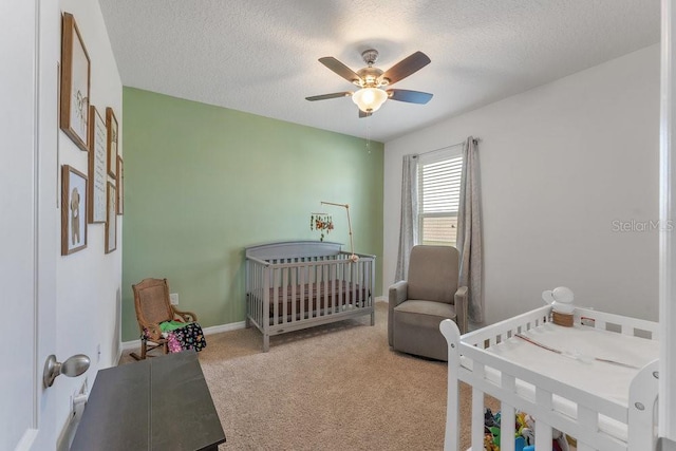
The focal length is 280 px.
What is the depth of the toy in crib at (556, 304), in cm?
168.3
